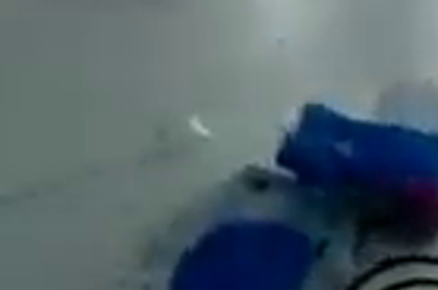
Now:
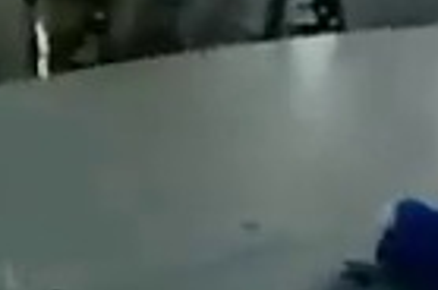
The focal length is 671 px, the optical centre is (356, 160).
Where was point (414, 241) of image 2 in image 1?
[314, 146]
